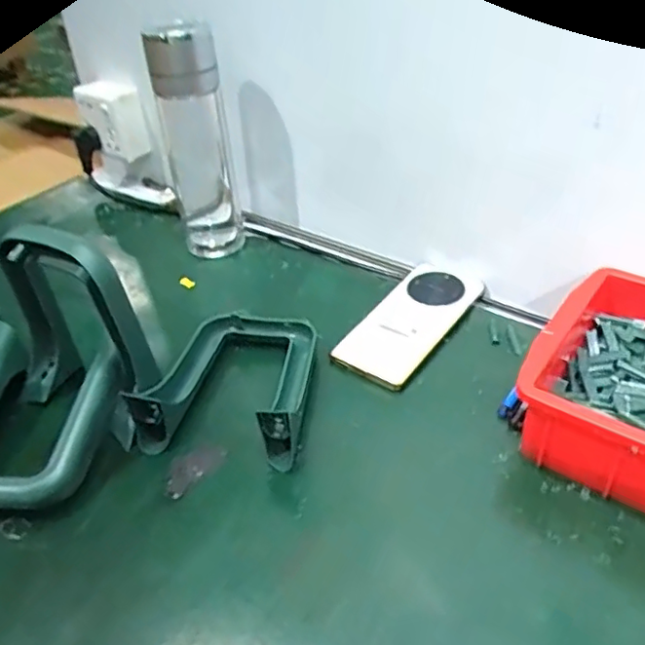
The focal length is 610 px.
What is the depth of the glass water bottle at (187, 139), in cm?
64.3
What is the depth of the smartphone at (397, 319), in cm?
56.8
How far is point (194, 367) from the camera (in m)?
0.487
